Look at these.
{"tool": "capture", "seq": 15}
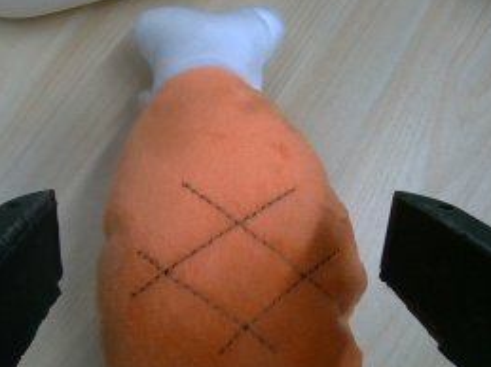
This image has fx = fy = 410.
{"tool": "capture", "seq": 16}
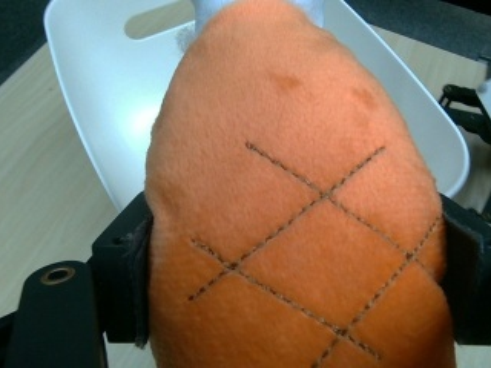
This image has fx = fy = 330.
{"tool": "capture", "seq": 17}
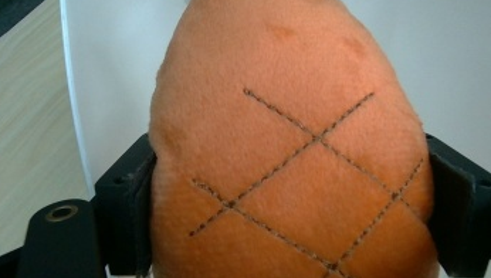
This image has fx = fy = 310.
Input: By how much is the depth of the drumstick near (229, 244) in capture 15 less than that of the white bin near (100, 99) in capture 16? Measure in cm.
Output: 19.2 cm.
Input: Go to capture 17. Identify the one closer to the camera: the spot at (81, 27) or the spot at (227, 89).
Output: The spot at (227, 89).
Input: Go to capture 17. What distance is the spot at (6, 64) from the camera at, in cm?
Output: 27.8 cm.
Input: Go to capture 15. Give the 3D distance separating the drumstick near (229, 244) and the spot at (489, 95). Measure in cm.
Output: 15.3 cm.
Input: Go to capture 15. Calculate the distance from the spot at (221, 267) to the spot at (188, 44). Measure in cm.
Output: 7.8 cm.
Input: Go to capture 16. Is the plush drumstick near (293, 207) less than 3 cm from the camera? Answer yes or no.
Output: No.
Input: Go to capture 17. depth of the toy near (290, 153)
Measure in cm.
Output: 6.4 cm.
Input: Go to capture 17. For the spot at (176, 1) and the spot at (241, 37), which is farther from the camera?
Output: The spot at (176, 1).
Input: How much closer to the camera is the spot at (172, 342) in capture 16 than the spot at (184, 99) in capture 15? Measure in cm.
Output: 5.6 cm.
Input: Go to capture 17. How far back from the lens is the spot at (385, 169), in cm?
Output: 6.7 cm.
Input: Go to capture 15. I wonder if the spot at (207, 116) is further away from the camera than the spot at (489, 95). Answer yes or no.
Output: No.
